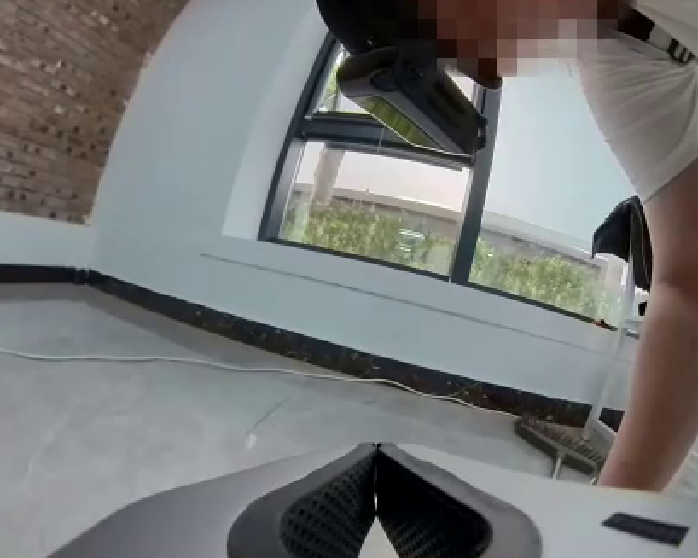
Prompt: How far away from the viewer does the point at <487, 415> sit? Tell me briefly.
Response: 635 mm from the camera.

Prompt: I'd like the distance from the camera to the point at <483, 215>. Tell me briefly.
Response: Roughly 1075 mm.

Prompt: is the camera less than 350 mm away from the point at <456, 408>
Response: no

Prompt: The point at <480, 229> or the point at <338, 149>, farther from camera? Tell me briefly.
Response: the point at <338, 149>

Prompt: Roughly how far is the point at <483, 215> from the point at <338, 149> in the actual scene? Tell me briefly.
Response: Around 772 mm.

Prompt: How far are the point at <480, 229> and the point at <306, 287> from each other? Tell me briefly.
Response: ~809 mm

